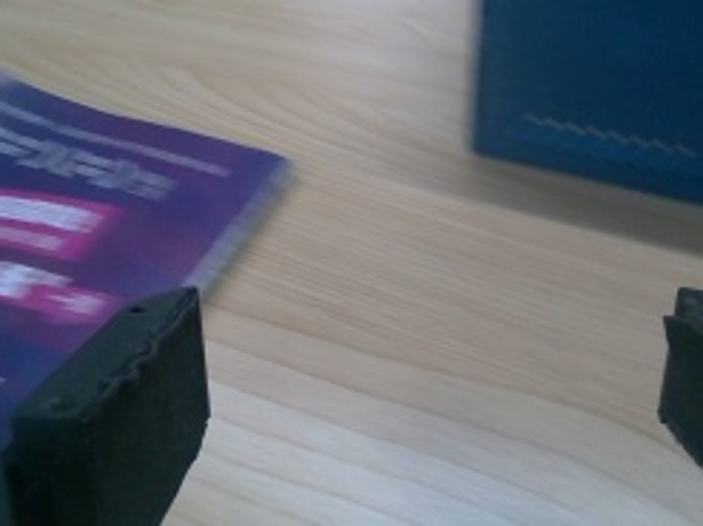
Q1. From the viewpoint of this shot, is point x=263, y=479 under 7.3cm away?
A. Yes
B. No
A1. B

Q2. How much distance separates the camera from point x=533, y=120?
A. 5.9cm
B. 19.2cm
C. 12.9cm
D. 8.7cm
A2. B

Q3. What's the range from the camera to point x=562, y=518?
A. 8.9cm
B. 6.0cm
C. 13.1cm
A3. C

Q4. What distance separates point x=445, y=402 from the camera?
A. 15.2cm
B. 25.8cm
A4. A

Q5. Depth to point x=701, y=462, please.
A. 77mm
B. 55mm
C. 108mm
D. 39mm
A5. A

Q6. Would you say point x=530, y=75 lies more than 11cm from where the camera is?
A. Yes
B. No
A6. A

